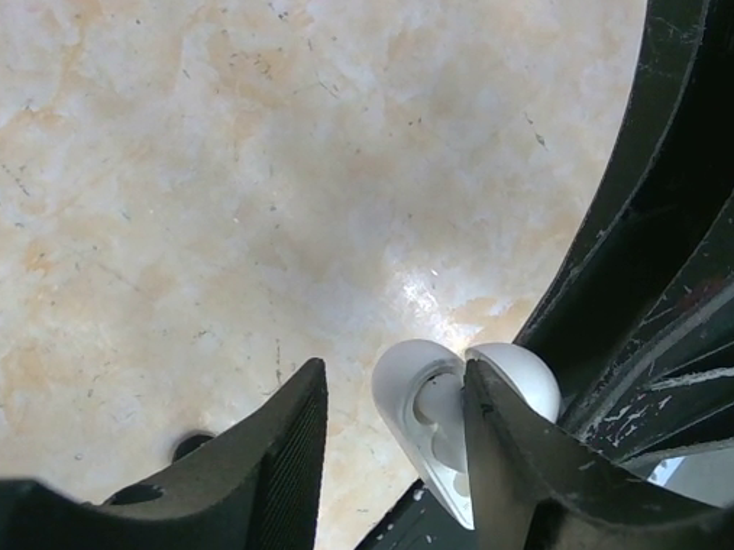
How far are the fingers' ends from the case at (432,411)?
0.5 inches
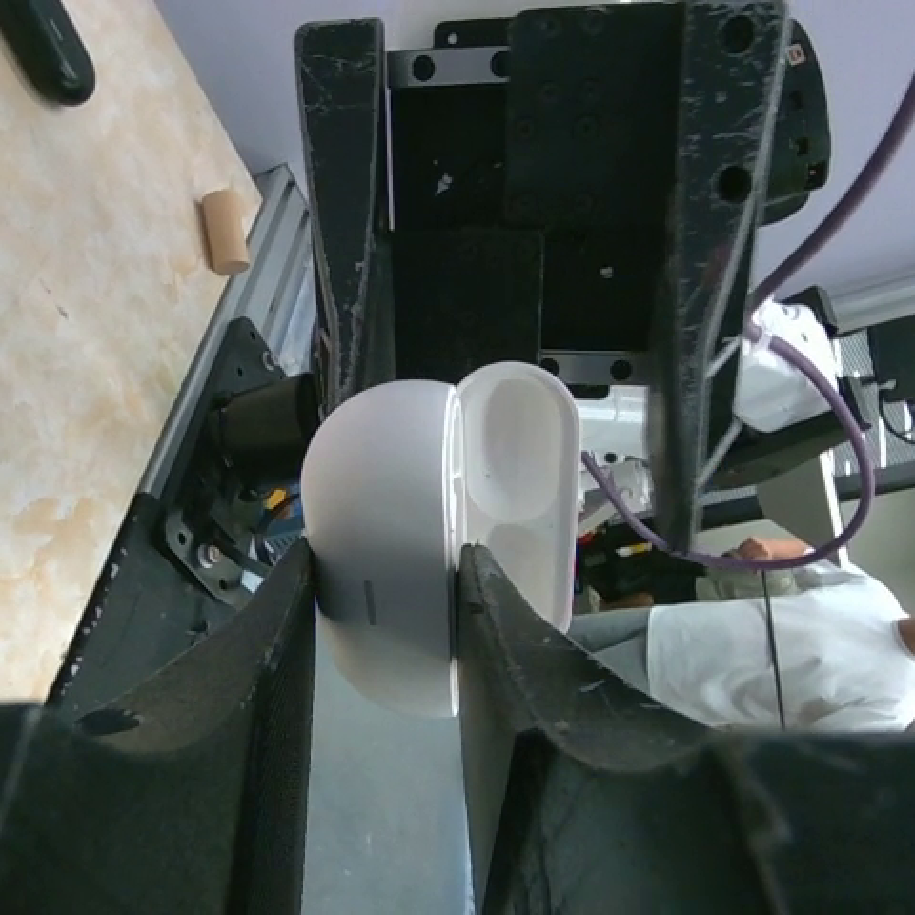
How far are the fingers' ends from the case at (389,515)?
1.0 inches
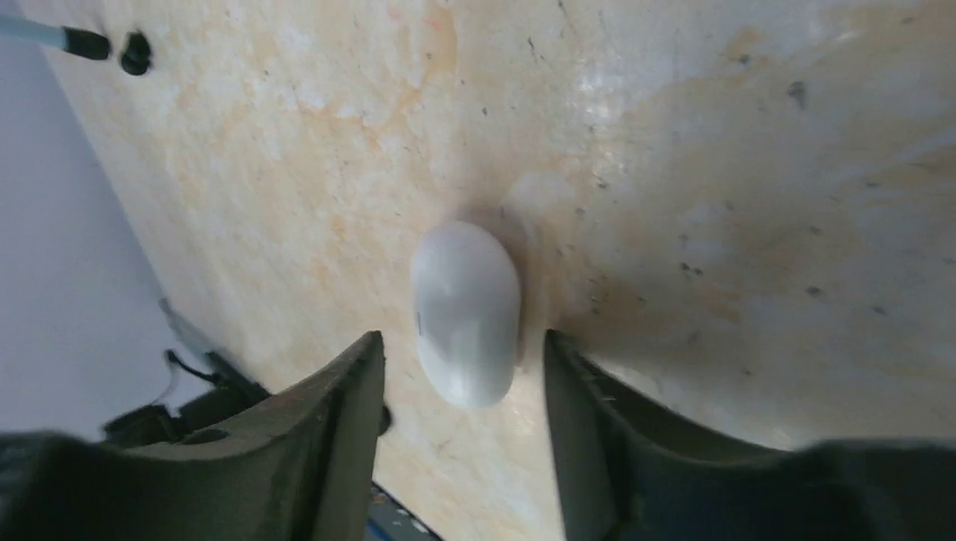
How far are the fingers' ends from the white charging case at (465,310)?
0.7 inches
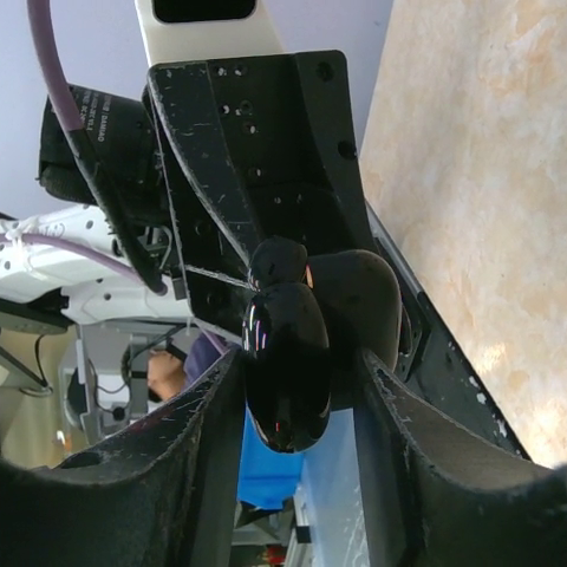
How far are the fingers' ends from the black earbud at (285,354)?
1.0 inches
